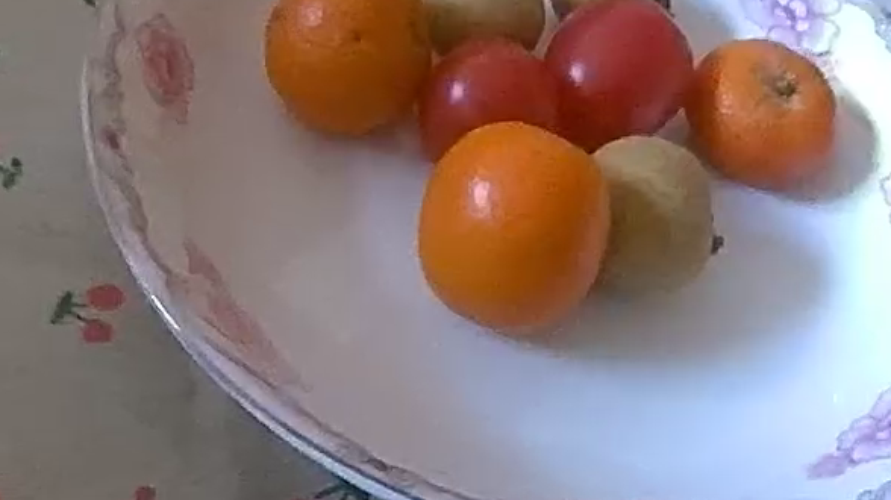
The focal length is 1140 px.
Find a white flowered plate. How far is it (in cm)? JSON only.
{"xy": [753, 417], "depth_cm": 20.9}
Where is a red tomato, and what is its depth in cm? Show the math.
Location: (484, 82)
Edges: (418, 109), (554, 76)
Apparent size = √((554 - 418)² + (109 - 76)²) = 140 px
True size ≈ 2.6 cm
Distance from the camera = focal length · true size / apparent size = 1140 · 2.6 / 140 = 21.2 cm
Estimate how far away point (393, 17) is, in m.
0.20
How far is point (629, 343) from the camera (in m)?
0.21
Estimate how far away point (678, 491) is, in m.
0.19
